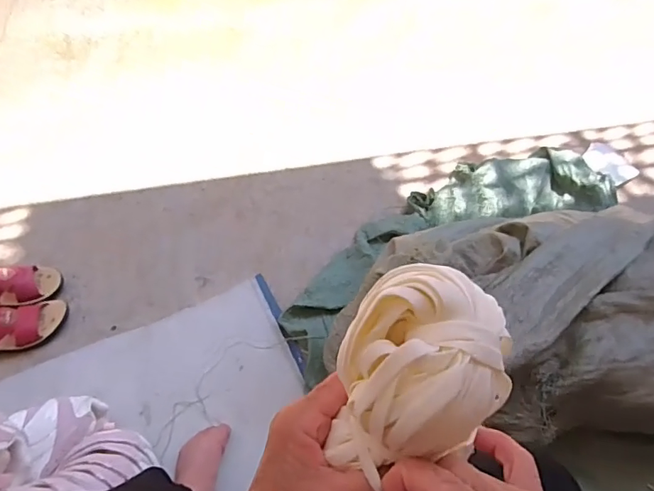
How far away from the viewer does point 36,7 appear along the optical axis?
1.65 m

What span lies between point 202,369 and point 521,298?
0.58 m

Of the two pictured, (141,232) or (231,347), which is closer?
(231,347)

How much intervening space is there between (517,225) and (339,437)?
0.73 metres

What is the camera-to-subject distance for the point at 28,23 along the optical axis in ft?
5.20

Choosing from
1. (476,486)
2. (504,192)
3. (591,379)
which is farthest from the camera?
(504,192)

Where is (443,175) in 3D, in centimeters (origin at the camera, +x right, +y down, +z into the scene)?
(30.9, -18.6, 124.8)

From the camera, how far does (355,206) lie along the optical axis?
1160mm

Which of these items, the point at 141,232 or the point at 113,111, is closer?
the point at 141,232

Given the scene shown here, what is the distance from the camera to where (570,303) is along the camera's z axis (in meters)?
0.75

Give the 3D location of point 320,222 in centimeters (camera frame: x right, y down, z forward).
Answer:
(-1.3, -5.5, 112.9)

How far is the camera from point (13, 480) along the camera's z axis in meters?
0.64

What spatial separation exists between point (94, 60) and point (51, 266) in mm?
831

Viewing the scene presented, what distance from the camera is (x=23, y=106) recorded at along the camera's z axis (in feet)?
4.87

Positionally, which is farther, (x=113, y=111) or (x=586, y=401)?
(x=113, y=111)

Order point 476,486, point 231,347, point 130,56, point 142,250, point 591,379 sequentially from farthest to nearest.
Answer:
point 130,56
point 142,250
point 231,347
point 591,379
point 476,486

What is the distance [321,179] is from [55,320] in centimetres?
64.4

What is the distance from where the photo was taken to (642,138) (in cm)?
140.2

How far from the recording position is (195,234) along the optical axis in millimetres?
1073

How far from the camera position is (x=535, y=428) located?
2.333ft

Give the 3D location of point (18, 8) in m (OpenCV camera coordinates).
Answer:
(-1.034, -0.798, 1.651)

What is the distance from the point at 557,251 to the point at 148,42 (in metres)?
1.40

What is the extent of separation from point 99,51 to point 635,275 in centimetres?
160.6
